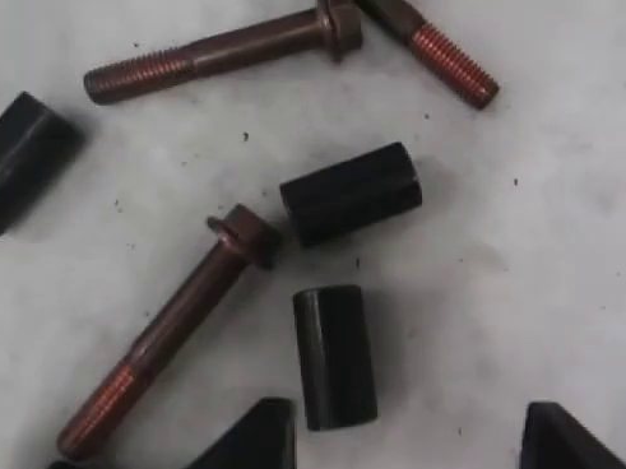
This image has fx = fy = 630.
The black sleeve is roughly 0.7 inches across.
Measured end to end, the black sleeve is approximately 1.3 inches.
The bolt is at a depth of 6.3 inches.
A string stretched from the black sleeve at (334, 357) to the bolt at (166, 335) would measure 1.7 inches.
